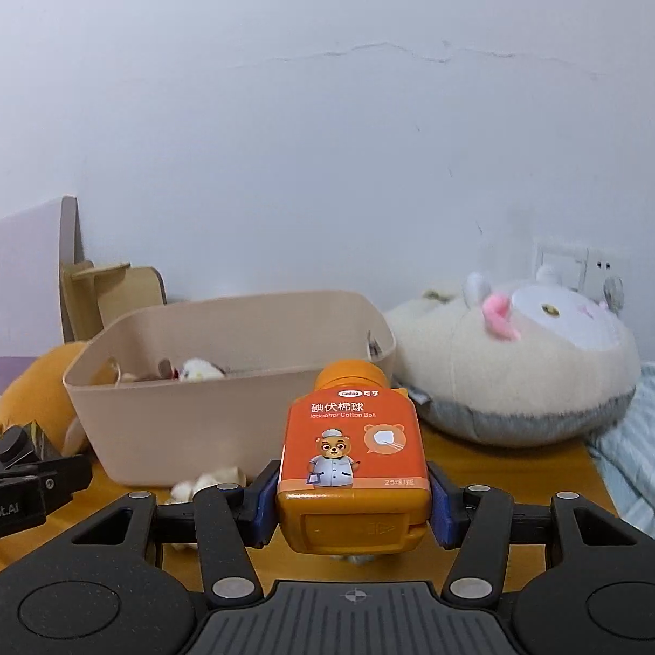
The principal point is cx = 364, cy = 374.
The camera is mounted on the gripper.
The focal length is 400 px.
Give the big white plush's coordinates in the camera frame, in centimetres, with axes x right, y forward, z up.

[13.8, 31.0, 1.2]

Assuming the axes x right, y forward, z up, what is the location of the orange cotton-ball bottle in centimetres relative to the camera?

[0.0, 11.1, -3.2]

